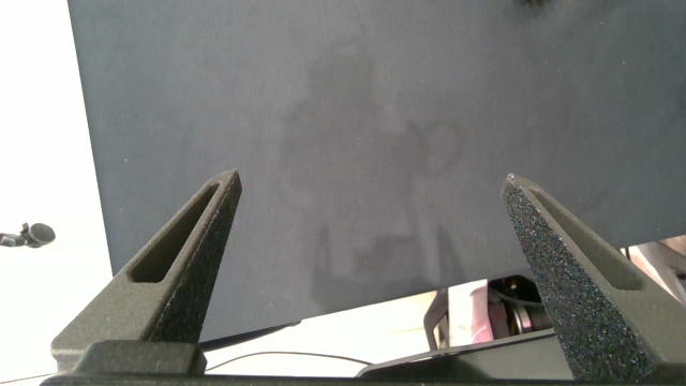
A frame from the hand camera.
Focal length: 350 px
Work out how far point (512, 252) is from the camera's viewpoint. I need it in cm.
It's about 30.5 cm away.

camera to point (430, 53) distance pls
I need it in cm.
Roughly 32.5 cm from the viewpoint.

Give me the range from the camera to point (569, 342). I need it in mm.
88 mm or so.

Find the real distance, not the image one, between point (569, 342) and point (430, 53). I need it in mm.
They're about 293 mm apart.

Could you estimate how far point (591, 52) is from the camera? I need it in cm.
Approximately 30.8 cm.

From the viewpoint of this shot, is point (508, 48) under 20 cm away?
no

